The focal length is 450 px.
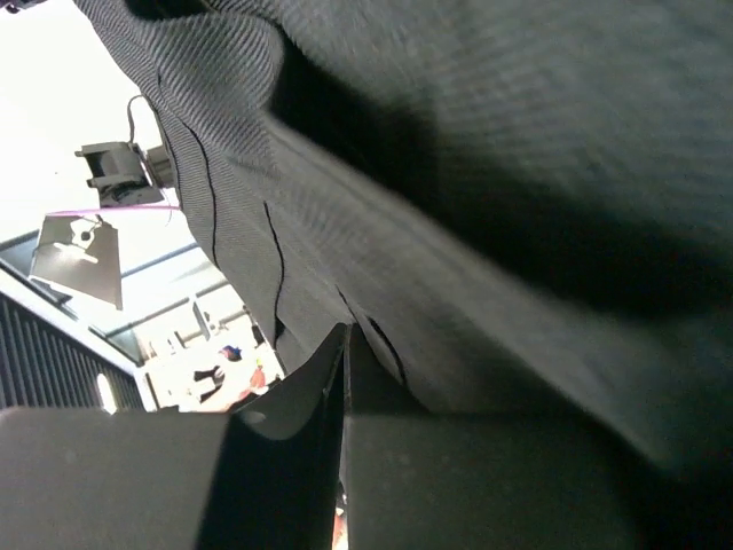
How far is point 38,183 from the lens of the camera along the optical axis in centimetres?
57.6

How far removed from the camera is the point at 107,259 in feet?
3.722

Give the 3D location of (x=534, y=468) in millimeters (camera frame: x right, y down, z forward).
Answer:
(12, 13, 31)

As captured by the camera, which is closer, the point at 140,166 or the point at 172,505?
the point at 172,505

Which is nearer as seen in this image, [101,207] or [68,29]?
[101,207]

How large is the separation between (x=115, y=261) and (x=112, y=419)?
1.282m

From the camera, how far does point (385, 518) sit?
0.095 ft

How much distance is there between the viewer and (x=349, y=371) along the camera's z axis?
0.100 metres

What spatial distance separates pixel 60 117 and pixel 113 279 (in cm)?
37.9

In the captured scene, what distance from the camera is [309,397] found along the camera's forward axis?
0.085m

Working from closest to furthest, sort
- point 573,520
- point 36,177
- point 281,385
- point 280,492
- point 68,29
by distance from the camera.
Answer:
point 573,520, point 280,492, point 281,385, point 36,177, point 68,29

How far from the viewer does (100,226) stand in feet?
3.945

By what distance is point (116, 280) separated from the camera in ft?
3.597

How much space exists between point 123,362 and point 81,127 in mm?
3848

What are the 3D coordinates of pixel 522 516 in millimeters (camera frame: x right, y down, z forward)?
(10, 15, 29)

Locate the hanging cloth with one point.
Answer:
(515, 172)

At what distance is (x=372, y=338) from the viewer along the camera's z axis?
132mm
